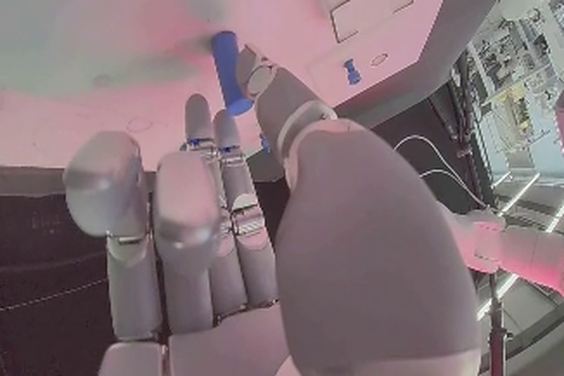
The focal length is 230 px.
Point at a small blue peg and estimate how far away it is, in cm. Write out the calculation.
Position in the image: (229, 71)
Endpoints: (220, 31), (240, 114)
Size in the image = sqrt((240 - 220)**2 + (114 - 31)**2) = 85 px
Actual size ~ 5.0 cm
Depth = focal length * actual size / size in the image = 230 * 5.0 / 85 = 13.5 cm
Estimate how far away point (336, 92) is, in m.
0.315
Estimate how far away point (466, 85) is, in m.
0.603
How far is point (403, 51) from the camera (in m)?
0.279
